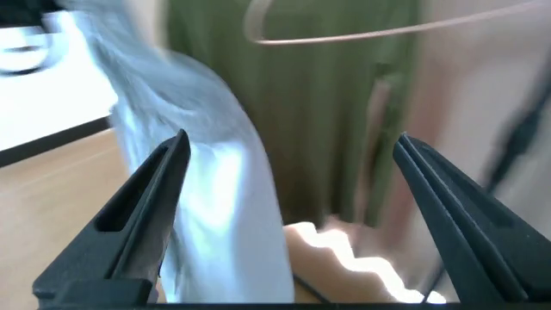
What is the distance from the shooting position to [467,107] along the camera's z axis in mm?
579

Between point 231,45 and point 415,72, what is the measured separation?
15.72 inches

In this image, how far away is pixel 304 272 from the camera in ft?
3.229

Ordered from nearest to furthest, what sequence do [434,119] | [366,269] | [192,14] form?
[192,14] < [434,119] < [366,269]

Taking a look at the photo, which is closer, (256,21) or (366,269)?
(256,21)

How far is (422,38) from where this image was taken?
560 mm

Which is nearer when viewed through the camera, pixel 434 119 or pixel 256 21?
pixel 256 21

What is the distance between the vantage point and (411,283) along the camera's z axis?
0.927 metres

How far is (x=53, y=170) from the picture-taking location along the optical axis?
205.0 cm

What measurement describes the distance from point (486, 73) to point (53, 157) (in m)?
2.620

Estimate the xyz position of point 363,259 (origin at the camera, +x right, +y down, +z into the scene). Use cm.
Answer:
(32.1, 37.5, 99.1)

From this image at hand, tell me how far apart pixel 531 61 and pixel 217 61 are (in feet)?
1.817

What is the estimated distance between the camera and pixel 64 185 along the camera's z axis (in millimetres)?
1948

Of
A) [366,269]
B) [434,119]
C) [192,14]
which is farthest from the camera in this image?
[366,269]

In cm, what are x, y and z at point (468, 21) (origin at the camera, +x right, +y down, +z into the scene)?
(35.3, -24.3, 49.6)

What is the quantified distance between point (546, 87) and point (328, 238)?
0.791 metres

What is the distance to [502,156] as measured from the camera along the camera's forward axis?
0.577m

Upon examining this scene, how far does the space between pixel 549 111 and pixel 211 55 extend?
0.621 meters

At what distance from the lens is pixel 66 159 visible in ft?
6.848

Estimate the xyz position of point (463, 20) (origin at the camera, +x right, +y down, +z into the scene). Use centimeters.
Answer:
(34.4, -24.5, 49.8)

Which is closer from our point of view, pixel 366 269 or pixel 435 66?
pixel 435 66

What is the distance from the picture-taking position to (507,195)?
24.44 inches

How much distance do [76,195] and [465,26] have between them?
2.244 m
